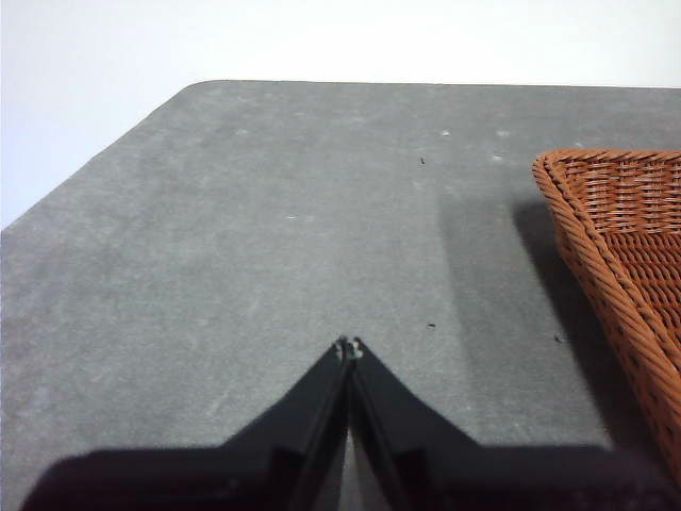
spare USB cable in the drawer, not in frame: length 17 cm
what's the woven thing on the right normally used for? holding or carrying items
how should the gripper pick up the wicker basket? Pinch it by the rim with a gentle grip so the weave doesn't get crushed.
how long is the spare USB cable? The spare USB cable is 17 cm long.
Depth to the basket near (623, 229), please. roughly 36.6 cm
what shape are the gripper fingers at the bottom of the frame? They're long and dark, tapering and angling in toward each other to form a peak.
